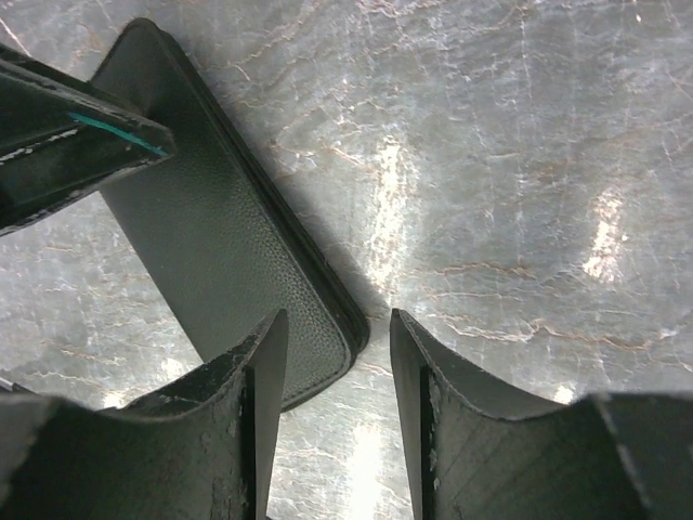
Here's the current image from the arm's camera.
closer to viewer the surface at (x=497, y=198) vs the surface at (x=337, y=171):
The surface at (x=497, y=198)
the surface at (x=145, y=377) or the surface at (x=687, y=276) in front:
The surface at (x=687, y=276)
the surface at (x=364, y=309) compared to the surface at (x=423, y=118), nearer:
The surface at (x=423, y=118)
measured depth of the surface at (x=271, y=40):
212 millimetres
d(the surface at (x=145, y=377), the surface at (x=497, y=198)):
285 millimetres
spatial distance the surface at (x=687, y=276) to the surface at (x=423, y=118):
120 millimetres
